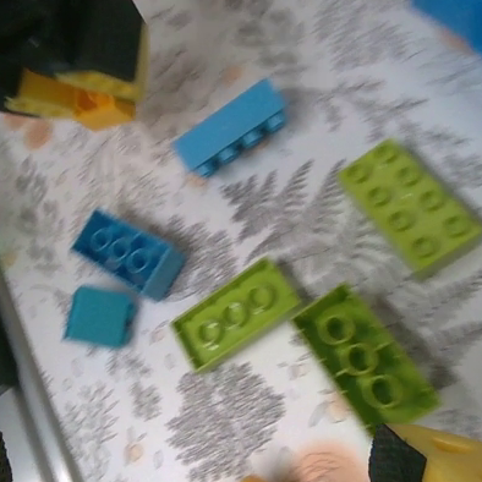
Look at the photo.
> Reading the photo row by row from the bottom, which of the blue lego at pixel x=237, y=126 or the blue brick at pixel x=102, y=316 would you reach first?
The blue brick
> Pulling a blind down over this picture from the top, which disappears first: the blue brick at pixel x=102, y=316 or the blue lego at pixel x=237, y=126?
The blue lego
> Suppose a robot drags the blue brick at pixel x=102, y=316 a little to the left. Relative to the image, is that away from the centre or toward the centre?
Away from the centre
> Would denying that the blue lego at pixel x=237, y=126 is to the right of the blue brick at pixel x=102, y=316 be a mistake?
Yes
